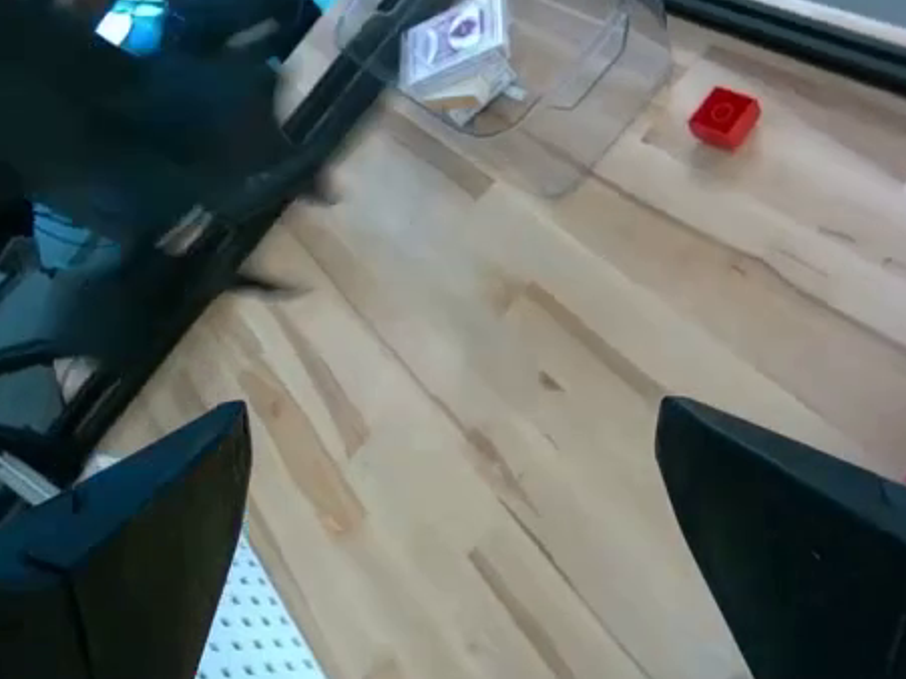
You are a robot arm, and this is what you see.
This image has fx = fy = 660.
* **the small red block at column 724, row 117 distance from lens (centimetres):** 44.1
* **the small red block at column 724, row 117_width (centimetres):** 3.9
